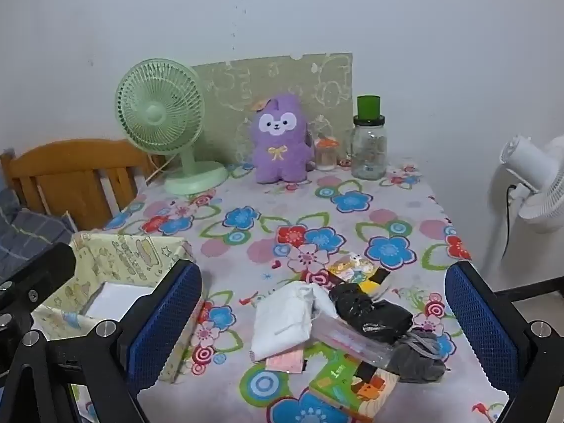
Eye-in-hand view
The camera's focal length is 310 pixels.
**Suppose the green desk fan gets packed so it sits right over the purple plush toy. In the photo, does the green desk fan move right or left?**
Right

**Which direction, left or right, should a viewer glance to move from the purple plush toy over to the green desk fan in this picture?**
Left

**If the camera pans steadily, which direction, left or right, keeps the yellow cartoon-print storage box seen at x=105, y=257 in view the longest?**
Left

